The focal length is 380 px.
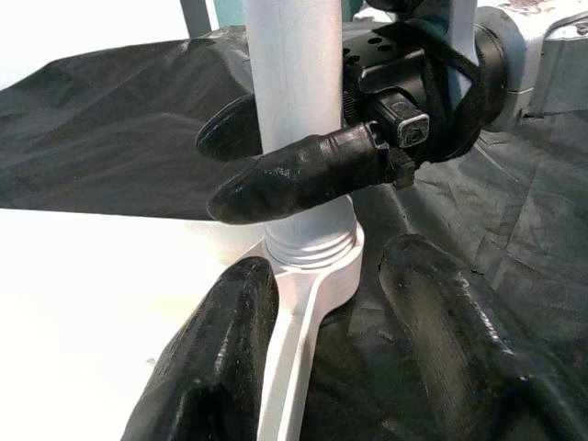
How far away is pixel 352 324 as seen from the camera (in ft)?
0.64

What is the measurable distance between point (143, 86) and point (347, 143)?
0.41 meters

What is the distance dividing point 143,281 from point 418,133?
0.560ft

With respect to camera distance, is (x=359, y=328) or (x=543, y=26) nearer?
(x=543, y=26)

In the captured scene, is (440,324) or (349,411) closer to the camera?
(440,324)

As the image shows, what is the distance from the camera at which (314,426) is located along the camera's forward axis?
0.517 ft

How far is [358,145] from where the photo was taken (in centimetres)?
13.7

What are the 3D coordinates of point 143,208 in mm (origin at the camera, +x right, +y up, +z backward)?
(-119, 9, -281)

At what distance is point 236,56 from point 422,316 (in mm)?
505

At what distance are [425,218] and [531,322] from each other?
8.8 cm

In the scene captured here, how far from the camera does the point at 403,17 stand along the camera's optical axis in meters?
0.15

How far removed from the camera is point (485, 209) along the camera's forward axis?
0.819 ft

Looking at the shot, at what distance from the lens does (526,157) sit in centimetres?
29.0

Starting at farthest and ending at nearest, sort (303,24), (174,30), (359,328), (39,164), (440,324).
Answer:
(174,30) > (39,164) > (359,328) > (303,24) > (440,324)

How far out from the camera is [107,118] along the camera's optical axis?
40.3 centimetres

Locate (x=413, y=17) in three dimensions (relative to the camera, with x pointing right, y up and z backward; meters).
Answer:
(0.045, 0.081, -0.149)

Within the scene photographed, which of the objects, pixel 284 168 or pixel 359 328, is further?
pixel 359 328

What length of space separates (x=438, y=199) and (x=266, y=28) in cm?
17.6

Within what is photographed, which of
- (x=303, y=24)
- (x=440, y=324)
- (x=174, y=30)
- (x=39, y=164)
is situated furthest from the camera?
(x=174, y=30)

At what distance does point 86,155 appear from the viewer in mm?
349

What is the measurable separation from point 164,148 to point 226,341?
31.4cm

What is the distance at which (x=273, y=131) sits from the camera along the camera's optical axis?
152mm

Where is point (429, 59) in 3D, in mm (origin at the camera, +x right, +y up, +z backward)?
(49, 62, -142)
